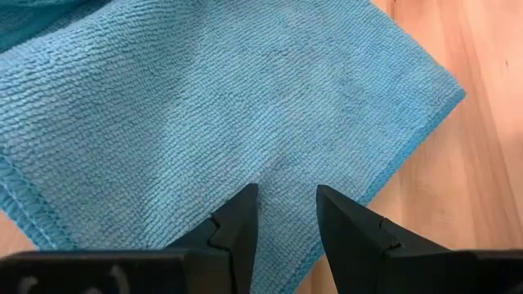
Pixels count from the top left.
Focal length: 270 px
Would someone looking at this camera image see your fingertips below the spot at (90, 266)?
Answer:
no
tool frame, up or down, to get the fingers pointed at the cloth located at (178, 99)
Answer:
up
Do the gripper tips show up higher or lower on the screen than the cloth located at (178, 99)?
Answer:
lower
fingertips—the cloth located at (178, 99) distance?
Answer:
6.4 centimetres
